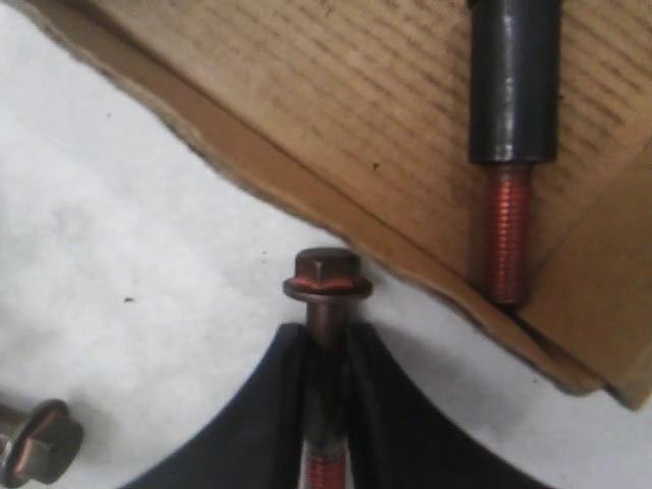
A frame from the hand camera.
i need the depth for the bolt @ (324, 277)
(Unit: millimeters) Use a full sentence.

Looking through the camera, the bolt @ (324, 277) is about 108 mm away.

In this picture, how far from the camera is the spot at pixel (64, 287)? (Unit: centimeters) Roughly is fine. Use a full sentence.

The camera is separated from the spot at pixel (64, 287) by 12 cm.

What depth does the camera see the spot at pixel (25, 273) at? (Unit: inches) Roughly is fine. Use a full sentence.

From the lens, the spot at pixel (25, 273) is about 5 in away.

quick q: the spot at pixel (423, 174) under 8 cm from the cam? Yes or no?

no

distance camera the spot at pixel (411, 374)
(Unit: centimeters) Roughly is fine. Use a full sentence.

The distance between the lens and the spot at pixel (411, 374) is 12 cm.

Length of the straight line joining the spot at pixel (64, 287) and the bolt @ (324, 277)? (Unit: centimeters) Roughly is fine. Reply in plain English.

Straight-line distance, the spot at pixel (64, 287) to the bolt @ (324, 277): 7 cm.

